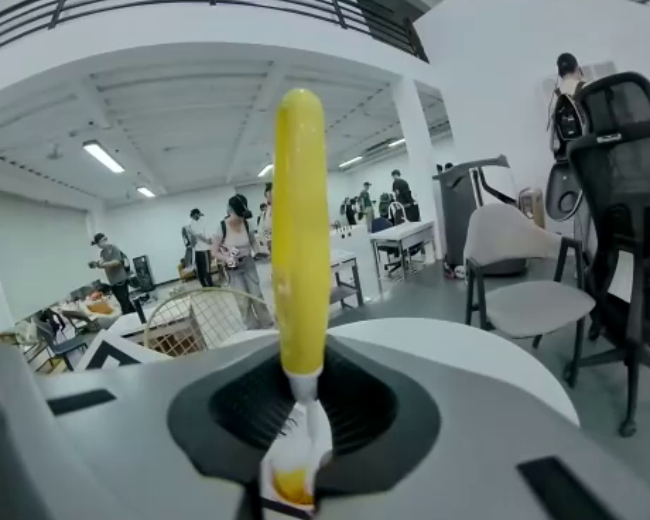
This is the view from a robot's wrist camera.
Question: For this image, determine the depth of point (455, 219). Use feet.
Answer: Approximately 6.0 ft.

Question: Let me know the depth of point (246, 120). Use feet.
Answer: Approximately 9.3 ft.

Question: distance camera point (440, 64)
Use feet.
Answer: Approximately 7.2 ft.

